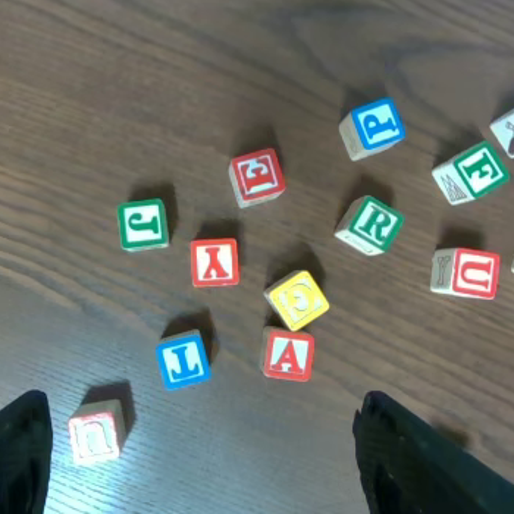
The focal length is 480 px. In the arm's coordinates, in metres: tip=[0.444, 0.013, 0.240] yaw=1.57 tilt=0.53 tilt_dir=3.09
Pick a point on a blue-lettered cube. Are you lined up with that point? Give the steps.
Blue-lettered cube: pixel (182, 351)
Where the gripper would land: (187, 324)
Error right in the image ≈ -0.004 m
Error up in the image ≈ -0.015 m
Image right, in the arm's axes = (cos(yaw), sin(yaw)) = (cos(1.57), sin(1.57)) = (0.001, 1.000)
Image up, in the arm's axes = (-sin(yaw), cos(yaw)) = (-1.000, 0.001)
Move = error right * image right + error up * image up = -0.004 * (0.001, 1.000) + (-0.015) * (-1.000, 0.001) = (0.015, -0.004) m
Goal = tip + move = (0.444, 0.013) + (0.015, -0.004) = (0.459, 0.009) m
Length of the move = sqrt(0.015^2 + (-0.004)^2) = 0.016 m
Lined up (within 0.02 m)? 0.016 < 0.02, so yes
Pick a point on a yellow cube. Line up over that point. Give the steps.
Yellow cube: pixel (295, 298)
Where the gripper would land: (187, 324)
Error right in the image ≈ 0.070 m
Error up in the image ≈ 0.019 m
Image right, in the arm's axes = (cos(yaw), sin(yaw)) = (cos(1.57), sin(1.57)) = (0.001, 1.000)
Image up, in the arm's axes = (-sin(yaw), cos(yaw)) = (-1.000, 0.001)
Move = error right * image right + error up * image up = 0.070 * (0.001, 1.000) + 0.019 * (-1.000, 0.001) = (-0.019, 0.070) m
Goal = tip + move = (0.444, 0.013) + (-0.019, 0.070) = (0.425, 0.083) m
Length of the move = sqrt((-0.019)^2 + 0.070^2) = 0.073 m
Lined up already (within 0.02 m)? 0.073 >= 0.02, so no
